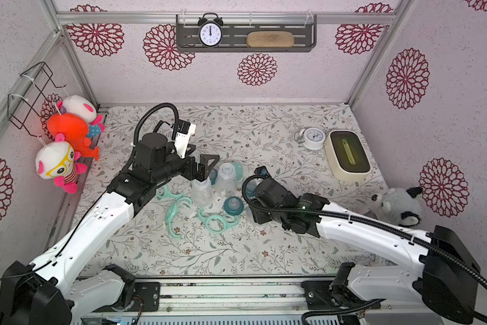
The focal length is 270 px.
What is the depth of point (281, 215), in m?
0.64
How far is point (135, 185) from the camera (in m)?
0.56
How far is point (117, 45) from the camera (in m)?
1.04
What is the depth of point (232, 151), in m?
1.08
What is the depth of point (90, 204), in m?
0.94
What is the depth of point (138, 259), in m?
0.83
